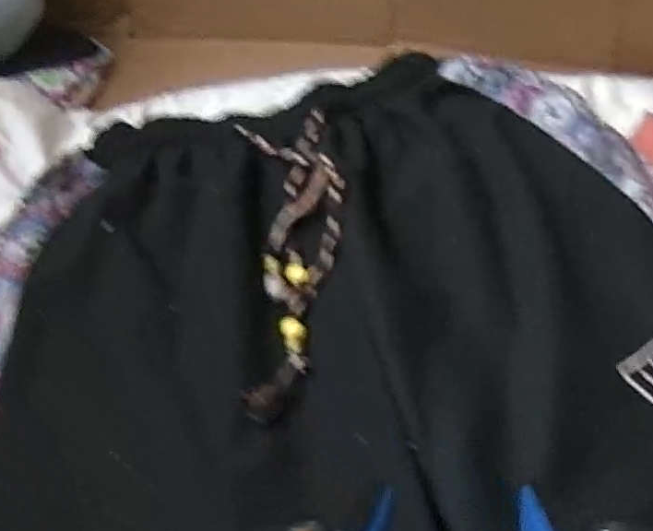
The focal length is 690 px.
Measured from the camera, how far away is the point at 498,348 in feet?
1.20

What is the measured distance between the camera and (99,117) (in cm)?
57.2

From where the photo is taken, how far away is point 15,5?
56.0cm

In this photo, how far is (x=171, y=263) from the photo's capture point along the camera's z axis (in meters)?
0.42

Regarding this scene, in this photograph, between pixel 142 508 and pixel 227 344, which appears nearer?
pixel 142 508

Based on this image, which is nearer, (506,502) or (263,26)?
(506,502)

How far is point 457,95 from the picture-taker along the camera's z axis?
51.4 cm

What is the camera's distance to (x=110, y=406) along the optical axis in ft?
1.17

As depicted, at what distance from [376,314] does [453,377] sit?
0.187ft

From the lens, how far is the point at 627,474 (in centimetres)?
30.7

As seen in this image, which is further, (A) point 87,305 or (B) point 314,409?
(A) point 87,305

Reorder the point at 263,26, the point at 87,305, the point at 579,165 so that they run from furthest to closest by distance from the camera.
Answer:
the point at 263,26 → the point at 579,165 → the point at 87,305

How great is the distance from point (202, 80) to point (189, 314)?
328mm

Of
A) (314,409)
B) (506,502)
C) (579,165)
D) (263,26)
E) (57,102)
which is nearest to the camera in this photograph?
(506,502)

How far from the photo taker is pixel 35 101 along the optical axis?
0.55 m

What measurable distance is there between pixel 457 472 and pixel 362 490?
4.6 cm

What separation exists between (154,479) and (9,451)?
3.77 inches

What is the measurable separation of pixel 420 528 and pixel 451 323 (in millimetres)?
124

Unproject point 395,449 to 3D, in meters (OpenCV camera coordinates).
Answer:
(0.033, 0.091, 0.326)

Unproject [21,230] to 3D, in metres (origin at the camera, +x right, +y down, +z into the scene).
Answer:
(-0.212, -0.028, 0.438)

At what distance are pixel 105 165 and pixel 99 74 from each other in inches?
8.92

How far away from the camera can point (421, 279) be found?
39.9 cm

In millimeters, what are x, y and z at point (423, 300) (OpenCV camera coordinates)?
(56, 20, 388)
